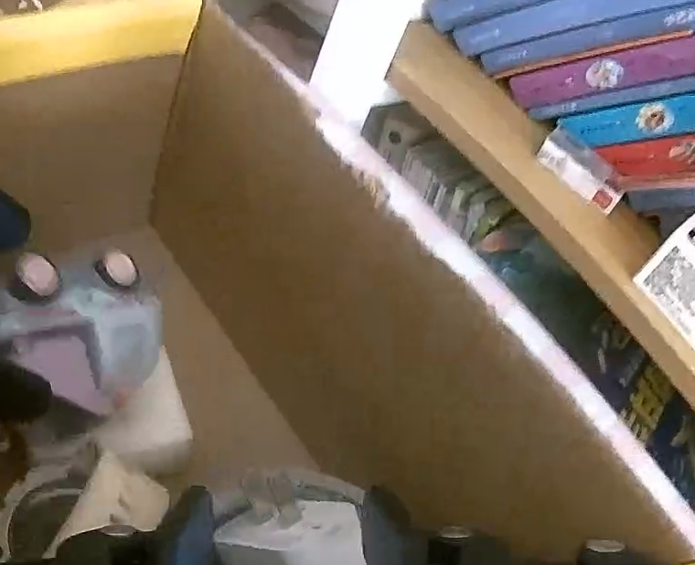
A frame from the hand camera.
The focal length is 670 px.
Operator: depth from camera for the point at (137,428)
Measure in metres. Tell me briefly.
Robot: Roughly 0.205 meters.
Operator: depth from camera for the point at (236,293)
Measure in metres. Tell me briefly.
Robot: Roughly 0.260 meters.
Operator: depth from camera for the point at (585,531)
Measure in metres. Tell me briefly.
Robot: Roughly 0.158 meters.
